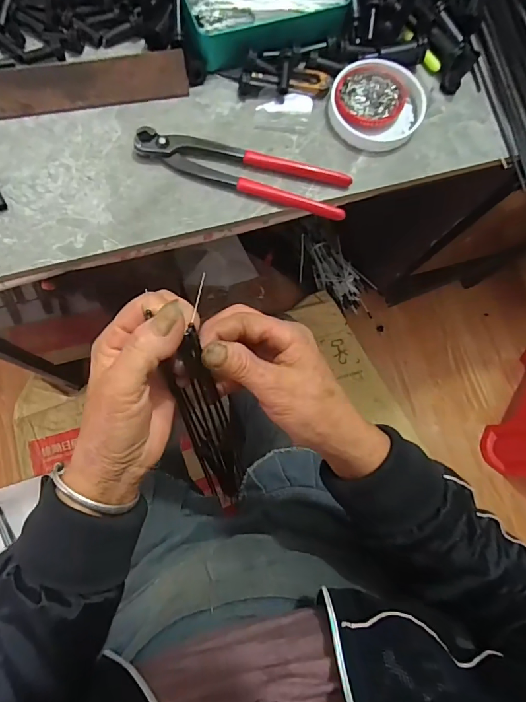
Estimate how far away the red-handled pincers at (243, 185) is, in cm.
36.6
